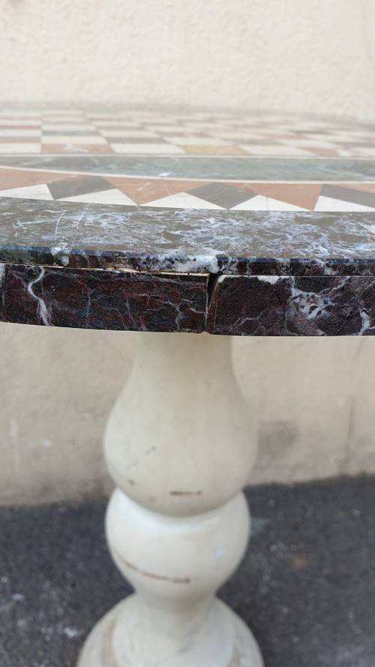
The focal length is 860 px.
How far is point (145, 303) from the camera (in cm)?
48.3
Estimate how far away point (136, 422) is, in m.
0.775
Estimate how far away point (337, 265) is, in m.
0.481
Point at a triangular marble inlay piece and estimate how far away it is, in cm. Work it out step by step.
Location: (182, 202)
Edge pixels: (142, 204), (222, 207)
Size in the image = √((222 - 142)² + (207 - 204)²) = 80 px
Real size ≈ 5.5 cm
Distance from the camera = focal length · real size / size in the image = 860 · 5.5 / 80 = 59.1 cm
